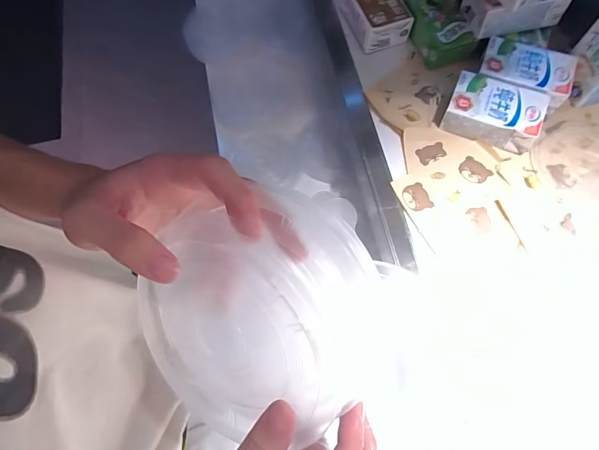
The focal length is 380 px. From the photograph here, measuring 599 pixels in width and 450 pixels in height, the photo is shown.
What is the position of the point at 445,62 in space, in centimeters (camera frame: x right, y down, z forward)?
(20.6, -23.0, 53.2)

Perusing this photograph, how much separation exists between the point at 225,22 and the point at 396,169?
478 mm

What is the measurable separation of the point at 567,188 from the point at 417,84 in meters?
0.23

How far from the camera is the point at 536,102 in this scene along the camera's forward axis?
0.45 m

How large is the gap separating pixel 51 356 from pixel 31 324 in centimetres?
2.6

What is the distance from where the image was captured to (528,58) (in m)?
0.47

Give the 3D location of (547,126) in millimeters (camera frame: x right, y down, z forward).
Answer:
(316, -126, 482)

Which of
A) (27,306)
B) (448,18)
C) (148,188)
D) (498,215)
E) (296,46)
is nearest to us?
(148,188)

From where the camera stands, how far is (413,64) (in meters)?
0.53

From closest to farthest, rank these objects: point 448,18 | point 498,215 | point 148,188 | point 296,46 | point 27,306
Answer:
point 148,188 → point 27,306 → point 498,215 → point 448,18 → point 296,46

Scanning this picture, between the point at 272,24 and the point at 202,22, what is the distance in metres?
0.13

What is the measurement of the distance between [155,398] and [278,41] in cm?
61.4

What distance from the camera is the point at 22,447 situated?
201 millimetres

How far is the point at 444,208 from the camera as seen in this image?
45.2 cm

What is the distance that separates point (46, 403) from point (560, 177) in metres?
0.54

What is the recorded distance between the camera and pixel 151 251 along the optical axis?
0.19 metres

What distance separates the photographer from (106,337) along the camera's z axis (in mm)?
281

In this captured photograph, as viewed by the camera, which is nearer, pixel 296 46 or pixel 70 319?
pixel 70 319

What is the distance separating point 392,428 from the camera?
17.48 inches

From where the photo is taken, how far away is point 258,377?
0.20m

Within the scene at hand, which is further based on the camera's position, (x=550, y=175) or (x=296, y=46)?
(x=296, y=46)

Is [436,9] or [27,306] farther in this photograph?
[436,9]

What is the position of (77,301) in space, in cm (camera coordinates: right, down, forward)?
(-15.3, 5.3, 25.8)
